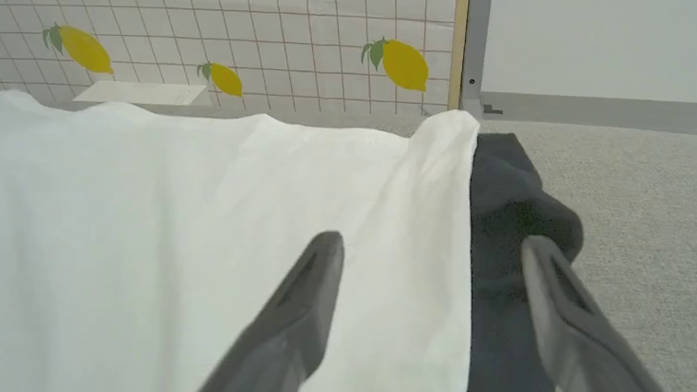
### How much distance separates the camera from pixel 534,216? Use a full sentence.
The estimated depth of pixel 534,216 from the camera is 0.175m.

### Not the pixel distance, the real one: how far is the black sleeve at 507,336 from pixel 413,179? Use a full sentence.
Going straight from the black sleeve at 507,336 to pixel 413,179 covers 0.119m.

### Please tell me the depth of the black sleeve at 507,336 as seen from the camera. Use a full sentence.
The distance between the lens and the black sleeve at 507,336 is 0.160m.

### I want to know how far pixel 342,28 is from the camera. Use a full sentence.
From the lens, pixel 342,28 is about 0.792m away.

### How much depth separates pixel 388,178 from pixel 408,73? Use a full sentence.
The depth of pixel 408,73 exceeds that of pixel 388,178 by 0.555m.

